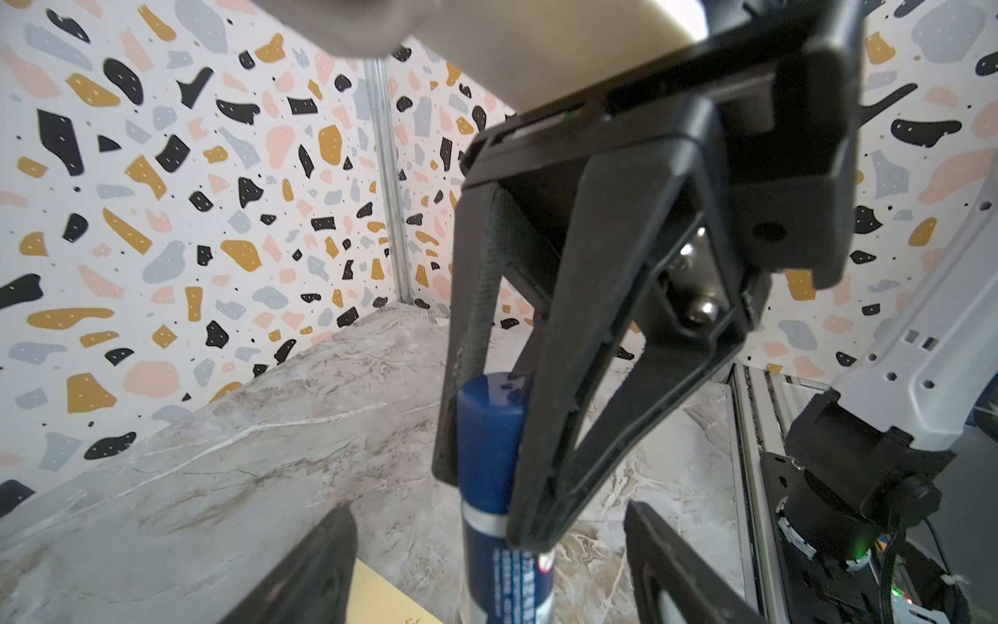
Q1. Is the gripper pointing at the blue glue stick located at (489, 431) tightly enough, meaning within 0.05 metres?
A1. Yep.

